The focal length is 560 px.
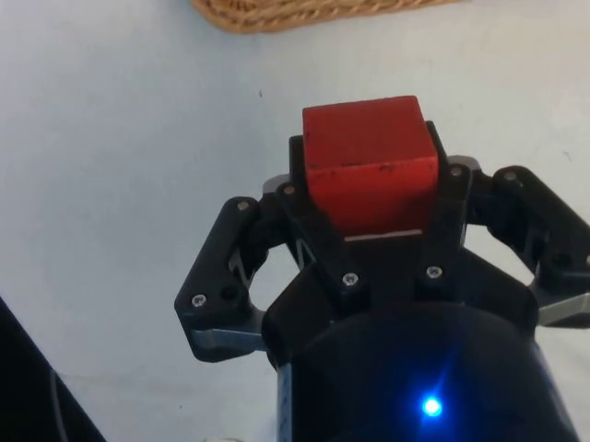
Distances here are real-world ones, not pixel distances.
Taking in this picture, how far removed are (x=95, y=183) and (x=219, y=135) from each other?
119 millimetres

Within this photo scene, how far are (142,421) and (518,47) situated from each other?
2.056ft

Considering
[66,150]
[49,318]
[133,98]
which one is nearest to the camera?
[133,98]

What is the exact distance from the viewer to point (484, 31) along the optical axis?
39.6 cm

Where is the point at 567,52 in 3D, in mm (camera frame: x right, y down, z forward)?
(195, -129, 408)

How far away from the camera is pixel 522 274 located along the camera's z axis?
57.0 centimetres

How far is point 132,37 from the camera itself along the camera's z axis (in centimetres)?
39.3

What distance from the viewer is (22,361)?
1.161 m

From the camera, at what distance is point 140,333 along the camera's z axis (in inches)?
24.34

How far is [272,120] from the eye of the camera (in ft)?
1.443

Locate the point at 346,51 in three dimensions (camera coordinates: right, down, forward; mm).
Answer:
(35, -129, 403)

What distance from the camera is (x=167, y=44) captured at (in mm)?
397

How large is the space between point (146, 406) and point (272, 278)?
0.289 meters

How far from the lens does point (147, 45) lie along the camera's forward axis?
39.7cm

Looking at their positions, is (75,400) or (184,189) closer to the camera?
(184,189)

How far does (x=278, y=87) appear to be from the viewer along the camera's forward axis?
1.382ft

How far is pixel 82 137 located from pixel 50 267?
6.35 inches

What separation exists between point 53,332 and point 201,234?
22.5 cm

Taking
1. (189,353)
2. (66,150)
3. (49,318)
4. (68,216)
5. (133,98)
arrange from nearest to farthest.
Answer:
(133,98) → (66,150) → (68,216) → (49,318) → (189,353)

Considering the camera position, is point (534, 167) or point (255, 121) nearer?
point (255, 121)

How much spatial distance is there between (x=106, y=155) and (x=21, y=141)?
6.4 centimetres

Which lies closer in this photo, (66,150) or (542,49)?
(542,49)

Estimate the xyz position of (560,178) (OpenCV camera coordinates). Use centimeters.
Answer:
(22.7, -4.6, 48.6)
